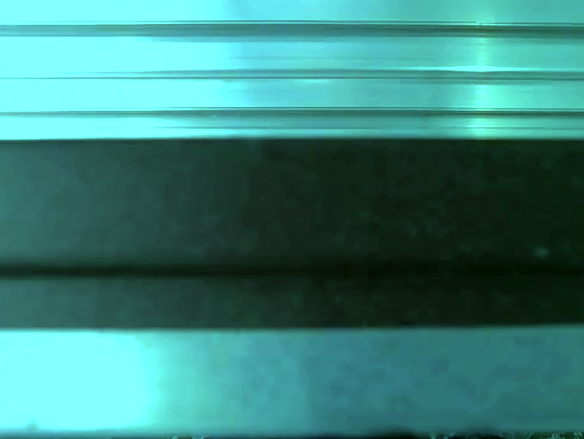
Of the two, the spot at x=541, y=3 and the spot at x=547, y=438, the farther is the spot at x=541, y=3.
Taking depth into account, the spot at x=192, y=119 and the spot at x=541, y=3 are 0.17 metres apart.
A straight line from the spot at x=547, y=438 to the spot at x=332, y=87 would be 0.16 metres long.
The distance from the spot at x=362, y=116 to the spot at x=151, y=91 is 0.09 metres.
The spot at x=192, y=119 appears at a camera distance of 0.21 metres.
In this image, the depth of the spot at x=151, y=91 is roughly 0.21 metres.
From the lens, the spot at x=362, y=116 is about 0.20 metres away.
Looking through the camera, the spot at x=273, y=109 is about 0.20 metres away.
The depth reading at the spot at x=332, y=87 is 0.20 metres.
